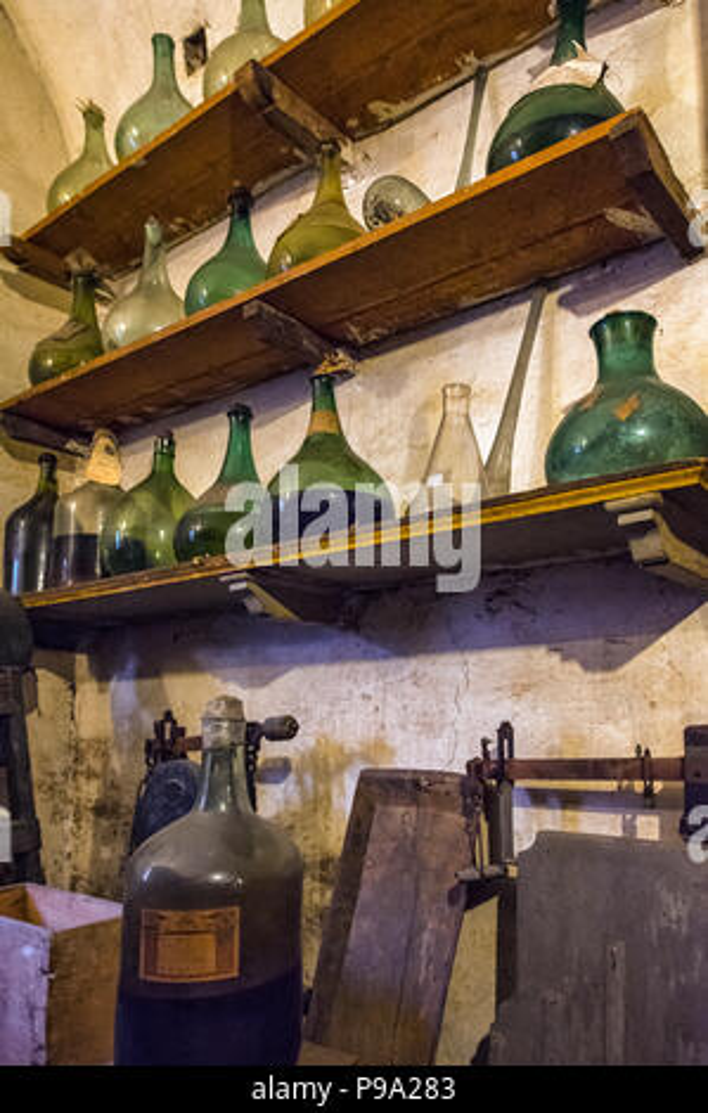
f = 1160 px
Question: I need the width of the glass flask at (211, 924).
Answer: 0.24 m

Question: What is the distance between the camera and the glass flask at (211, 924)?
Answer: 1.60 m

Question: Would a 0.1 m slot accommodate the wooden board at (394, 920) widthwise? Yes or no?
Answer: no

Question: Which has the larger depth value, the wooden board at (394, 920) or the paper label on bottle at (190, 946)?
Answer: the wooden board

